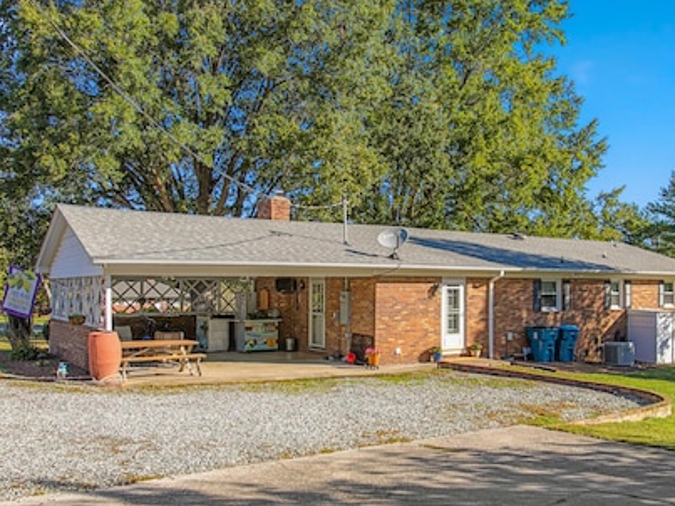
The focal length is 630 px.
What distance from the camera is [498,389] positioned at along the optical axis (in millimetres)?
12433

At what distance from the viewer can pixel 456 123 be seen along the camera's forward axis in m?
30.5

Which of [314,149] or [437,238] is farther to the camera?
[314,149]

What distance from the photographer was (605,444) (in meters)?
7.73

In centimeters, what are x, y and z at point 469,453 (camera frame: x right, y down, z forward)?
(157, 238, 731)

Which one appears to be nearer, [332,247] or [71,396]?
[71,396]

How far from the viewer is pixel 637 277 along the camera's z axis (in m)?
20.2

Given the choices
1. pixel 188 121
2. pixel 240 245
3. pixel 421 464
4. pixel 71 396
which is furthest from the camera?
pixel 188 121

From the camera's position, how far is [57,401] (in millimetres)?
11140

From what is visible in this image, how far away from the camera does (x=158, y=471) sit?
6.66 m

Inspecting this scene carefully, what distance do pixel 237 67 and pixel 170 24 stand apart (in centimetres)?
345

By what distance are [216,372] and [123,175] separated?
12.0 metres

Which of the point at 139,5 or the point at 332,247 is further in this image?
the point at 139,5

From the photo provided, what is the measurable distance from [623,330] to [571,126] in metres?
18.5

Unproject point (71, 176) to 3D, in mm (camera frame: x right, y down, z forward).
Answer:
(-9135, -2595, 22815)

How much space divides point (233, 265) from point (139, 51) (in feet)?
41.3

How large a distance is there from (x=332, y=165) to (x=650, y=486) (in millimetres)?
20100

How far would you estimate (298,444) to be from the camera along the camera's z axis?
779 cm

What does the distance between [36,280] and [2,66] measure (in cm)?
859

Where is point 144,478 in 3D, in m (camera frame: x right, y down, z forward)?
(-1.91, 2.26, 6.40)

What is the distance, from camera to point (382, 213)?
31121mm

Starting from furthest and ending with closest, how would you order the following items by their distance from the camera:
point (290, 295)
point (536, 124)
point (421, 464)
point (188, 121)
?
point (536, 124)
point (188, 121)
point (290, 295)
point (421, 464)

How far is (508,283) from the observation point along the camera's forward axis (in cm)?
1794
